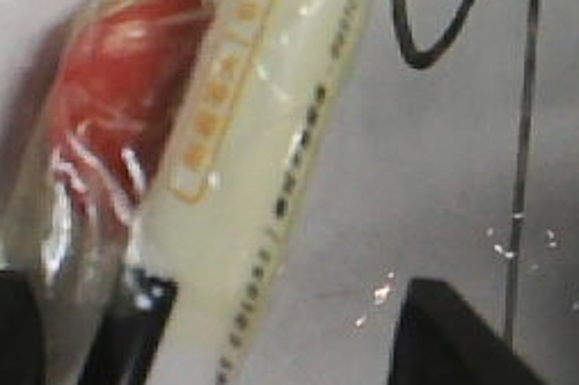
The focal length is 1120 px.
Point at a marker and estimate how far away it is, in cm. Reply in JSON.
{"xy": [211, 223], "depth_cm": 11.5}
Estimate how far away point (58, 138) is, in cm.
12.3
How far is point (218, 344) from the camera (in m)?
0.115
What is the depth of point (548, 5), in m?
0.196
